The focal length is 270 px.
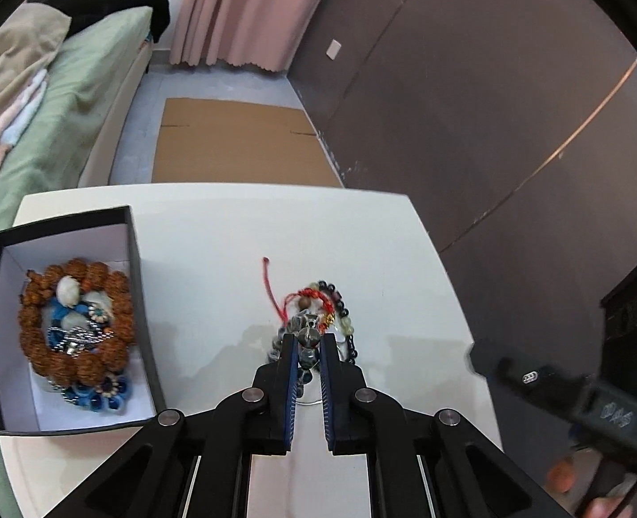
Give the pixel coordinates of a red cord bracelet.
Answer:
[305,292]

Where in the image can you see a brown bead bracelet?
(116, 299)

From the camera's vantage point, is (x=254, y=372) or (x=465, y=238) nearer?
(x=254, y=372)

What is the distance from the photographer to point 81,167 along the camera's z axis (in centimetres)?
32.7

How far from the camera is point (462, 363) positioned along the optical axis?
0.24 m

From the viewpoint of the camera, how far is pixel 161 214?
193 mm

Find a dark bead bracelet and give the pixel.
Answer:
[346, 317]

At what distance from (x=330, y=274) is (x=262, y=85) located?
4.758ft

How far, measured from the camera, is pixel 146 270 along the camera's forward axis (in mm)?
167

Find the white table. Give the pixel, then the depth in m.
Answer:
(216, 237), 0.205 m

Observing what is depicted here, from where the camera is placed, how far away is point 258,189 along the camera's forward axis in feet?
0.81

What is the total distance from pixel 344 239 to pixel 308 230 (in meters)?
0.04

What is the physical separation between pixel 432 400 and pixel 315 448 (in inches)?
4.69

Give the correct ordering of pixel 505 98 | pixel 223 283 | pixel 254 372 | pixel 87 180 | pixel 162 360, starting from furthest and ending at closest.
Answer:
pixel 505 98
pixel 87 180
pixel 223 283
pixel 254 372
pixel 162 360

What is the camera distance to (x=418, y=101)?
26.64 inches

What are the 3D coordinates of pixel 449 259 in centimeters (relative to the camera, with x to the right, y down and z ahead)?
(34.2, -0.1, 65.6)

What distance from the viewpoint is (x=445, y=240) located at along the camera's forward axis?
0.66 meters

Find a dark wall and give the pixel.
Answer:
(482, 95)

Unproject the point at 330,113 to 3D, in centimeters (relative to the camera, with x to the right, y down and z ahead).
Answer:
(5.6, -63.7, 107.8)

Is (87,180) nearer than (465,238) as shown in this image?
Yes

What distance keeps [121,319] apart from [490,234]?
2.201 feet

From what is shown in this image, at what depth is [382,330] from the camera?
225 millimetres

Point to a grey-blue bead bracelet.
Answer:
(308, 337)
